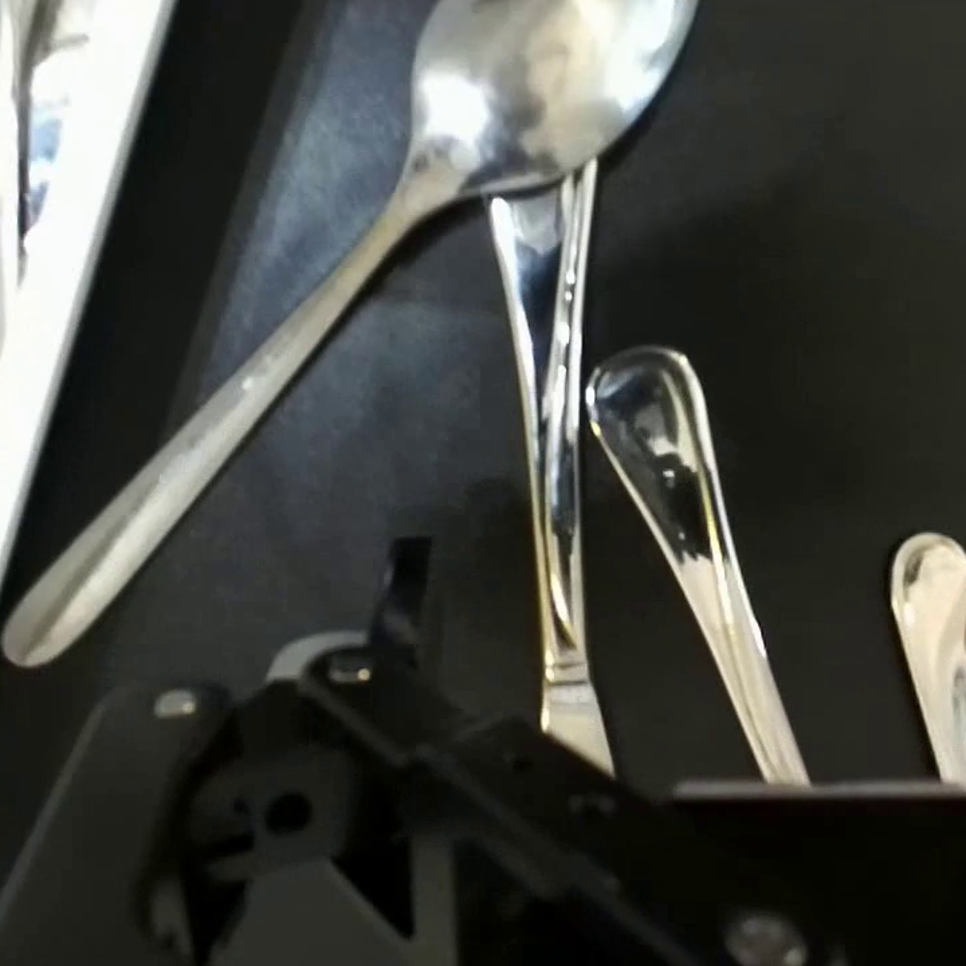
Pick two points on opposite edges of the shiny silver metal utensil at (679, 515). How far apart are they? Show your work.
True span: about 9.2 cm
Endpoints: (628, 350), (752, 752)
Span in the image = sqrt((752 - 628)^2 + (752 - 350)^2) = 421 px
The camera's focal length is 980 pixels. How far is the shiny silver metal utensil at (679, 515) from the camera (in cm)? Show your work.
Depth = focal length * true span / span in the image = 980 * 9.2 / 421 = 21.4 cm
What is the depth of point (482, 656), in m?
0.214
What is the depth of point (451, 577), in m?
0.211
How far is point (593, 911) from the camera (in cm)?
7.4
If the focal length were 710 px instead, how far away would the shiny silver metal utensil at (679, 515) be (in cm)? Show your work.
Depth = focal length * true span / span in the image = 710 * 9.2 / 421 = 15.5 cm
